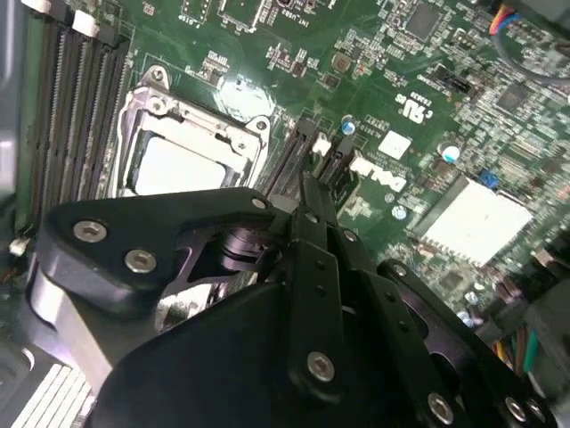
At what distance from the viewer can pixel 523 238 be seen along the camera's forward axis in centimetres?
21.0

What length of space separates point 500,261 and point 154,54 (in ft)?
0.756

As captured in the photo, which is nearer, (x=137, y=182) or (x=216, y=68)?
(x=216, y=68)

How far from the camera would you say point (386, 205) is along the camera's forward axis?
8.01 inches

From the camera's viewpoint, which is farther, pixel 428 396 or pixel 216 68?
pixel 216 68

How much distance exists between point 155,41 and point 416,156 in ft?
0.464

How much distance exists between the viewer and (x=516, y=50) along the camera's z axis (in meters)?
0.156

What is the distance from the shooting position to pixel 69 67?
0.170 meters

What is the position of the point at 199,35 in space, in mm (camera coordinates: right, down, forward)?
(-38, -81, 161)

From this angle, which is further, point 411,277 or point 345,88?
point 345,88

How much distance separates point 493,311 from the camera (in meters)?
0.234

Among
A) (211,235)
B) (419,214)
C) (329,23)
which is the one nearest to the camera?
(211,235)

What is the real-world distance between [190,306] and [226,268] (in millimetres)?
165

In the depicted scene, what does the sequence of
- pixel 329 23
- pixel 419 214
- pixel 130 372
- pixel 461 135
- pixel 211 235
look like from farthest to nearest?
pixel 419 214 > pixel 461 135 > pixel 329 23 > pixel 211 235 > pixel 130 372

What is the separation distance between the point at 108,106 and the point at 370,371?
0.174 m

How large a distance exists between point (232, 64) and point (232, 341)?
0.137m

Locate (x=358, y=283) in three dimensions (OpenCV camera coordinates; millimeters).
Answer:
(22, 21, 104)

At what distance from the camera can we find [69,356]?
7.6 cm

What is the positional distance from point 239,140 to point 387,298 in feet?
0.381

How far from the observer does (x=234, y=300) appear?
0.267 feet

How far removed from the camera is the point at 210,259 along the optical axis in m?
0.109

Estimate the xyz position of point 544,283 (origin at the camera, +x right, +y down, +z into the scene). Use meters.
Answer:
(0.156, 0.043, 0.209)

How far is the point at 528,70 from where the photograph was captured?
0.159 m
